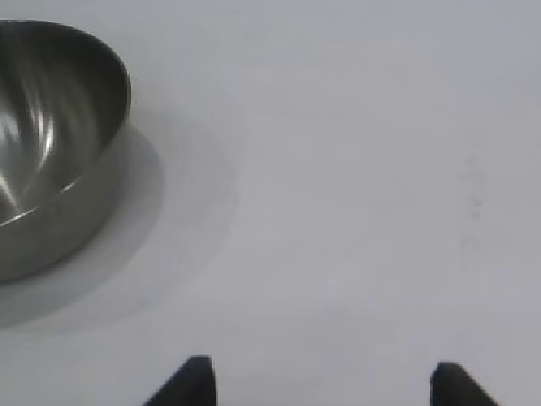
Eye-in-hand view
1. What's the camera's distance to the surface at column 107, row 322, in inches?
Roughly 16.7in
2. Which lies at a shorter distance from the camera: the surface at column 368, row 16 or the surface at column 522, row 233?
The surface at column 522, row 233
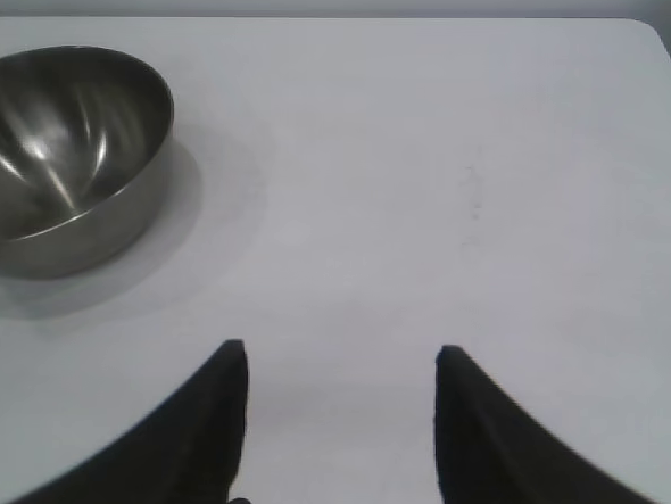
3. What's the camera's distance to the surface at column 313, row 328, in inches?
Roughly 15.7in
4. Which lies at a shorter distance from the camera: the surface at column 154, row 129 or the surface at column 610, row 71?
The surface at column 154, row 129
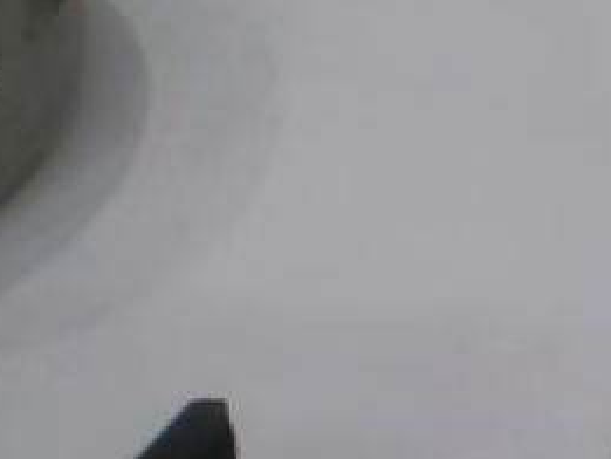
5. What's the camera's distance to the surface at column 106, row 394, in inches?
Roughly 16.2in
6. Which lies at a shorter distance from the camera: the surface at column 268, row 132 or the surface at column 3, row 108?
The surface at column 3, row 108
